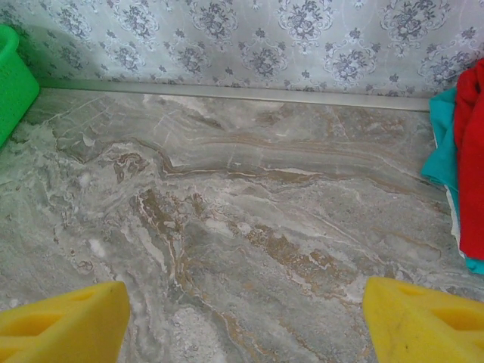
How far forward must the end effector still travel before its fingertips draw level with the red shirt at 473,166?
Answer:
7.7 in.
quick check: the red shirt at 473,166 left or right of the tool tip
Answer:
Right.
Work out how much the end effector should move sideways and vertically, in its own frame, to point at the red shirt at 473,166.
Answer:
Right: 8.9 in and down: 1.5 in.
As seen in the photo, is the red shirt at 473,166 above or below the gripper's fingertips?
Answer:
Above.
